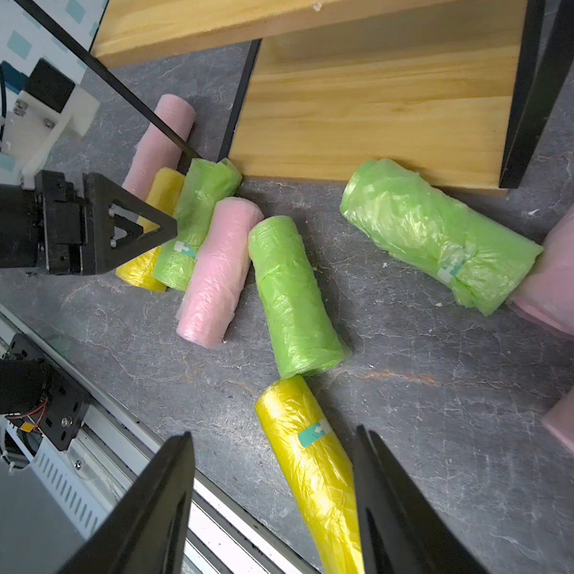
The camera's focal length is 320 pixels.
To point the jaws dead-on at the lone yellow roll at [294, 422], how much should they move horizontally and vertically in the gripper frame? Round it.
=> Right by 2 centimetres, down by 11 centimetres.
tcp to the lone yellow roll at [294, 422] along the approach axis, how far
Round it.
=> 11 centimetres.
